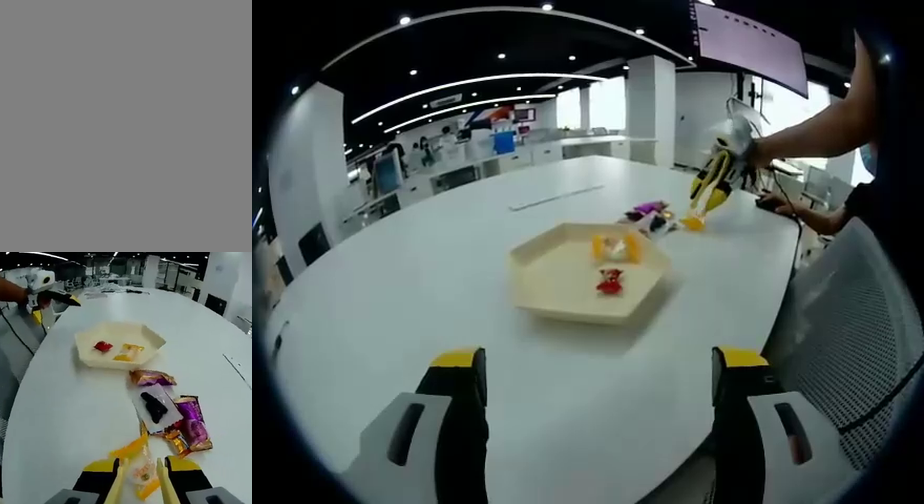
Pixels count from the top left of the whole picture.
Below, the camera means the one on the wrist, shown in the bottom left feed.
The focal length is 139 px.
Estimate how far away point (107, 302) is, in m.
0.63
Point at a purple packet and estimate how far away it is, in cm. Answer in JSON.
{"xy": [193, 427], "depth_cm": 17.8}
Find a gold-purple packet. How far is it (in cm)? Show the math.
Position in the image: (153, 378)
Edge pixels: (130, 378), (174, 378)
Apparent size = 174 - 130 = 44 px
Physical size ≈ 8.1 cm
Distance from the camera = focal length × physical size / apparent size = 139 × 8.1 / 44 = 25.6 cm
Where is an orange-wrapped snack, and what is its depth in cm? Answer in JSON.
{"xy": [127, 352], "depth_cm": 26.3}
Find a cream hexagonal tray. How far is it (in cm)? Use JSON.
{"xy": [151, 340], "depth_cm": 33.7}
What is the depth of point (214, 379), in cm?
29.8
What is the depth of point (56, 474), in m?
0.14
